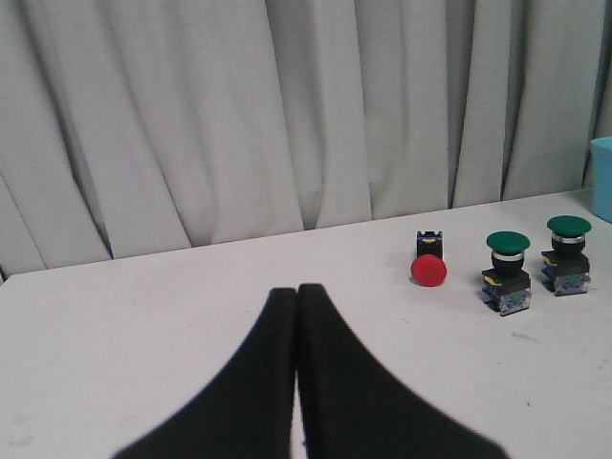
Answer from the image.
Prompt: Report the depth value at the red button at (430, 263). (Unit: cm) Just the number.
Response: 51.2

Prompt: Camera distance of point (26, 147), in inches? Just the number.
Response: 23.0

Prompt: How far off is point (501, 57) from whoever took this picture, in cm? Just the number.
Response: 60.8

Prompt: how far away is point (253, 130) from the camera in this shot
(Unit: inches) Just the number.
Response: 24.4

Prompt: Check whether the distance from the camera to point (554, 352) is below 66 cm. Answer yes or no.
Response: Yes.

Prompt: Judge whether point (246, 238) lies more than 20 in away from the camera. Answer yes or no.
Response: Yes.

